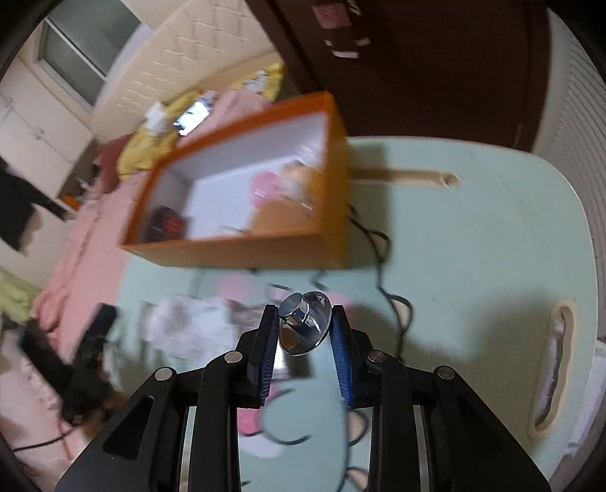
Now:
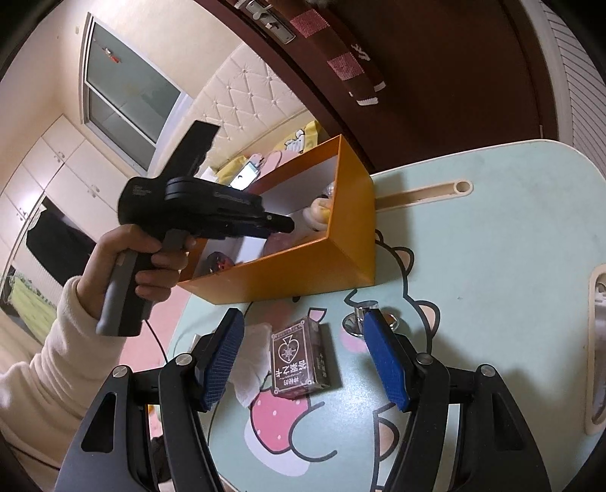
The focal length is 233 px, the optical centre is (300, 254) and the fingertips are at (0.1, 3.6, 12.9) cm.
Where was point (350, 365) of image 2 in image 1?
[320, 355]
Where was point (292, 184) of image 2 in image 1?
[259, 137]
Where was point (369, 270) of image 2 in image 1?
[341, 253]
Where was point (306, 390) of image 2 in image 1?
[275, 376]
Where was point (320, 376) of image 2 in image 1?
[290, 364]
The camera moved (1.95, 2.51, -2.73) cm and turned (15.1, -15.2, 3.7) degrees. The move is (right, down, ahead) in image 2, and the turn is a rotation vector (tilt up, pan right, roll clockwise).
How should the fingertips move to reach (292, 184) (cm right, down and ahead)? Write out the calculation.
Same point in image 1: (259, 137)
Lens distortion: too large to triangulate
Depth ≈ 25.9 cm
Right of the camera ≈ -0.9 cm
Down from the camera ≈ -8.1 cm
From the fingertips = (right, down, depth) - fingertips = (-0.9, -8.1, 25.9) - (0.1, 3.6, 12.9) = (-1.0, -11.7, 13.0) cm
If I closed now, would that point be between the fingertips? no
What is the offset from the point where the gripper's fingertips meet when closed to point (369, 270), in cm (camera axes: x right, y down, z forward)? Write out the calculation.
Same point in image 1: (341, 253)
Lens distortion: small
Corrected for the turn = (341, 253) rotated by (-15.1, 15.2, -3.7) degrees = (415, 314)
Disparity in x = 415 - 369 = 46 px
Pixels from centre = 415 - 300 = 115 px
Depth = (focal length * move right - pixels from centre * move ahead) / disparity = (233 * 1.95 - 115 * (-2.73)) / 46 = (454.35 - (-313.95)) / 46 = 768.3 / 46 = 16.7 cm
Right of the camera ≈ 5.1 cm
Down from the camera ≈ 1.2 cm
From the fingertips = (right, down, depth) - fingertips = (5.1, 1.2, 16.7) - (0.1, 3.6, 12.9) = (5.0, -2.4, 3.8) cm
If I closed now, would that point be between the fingertips? no
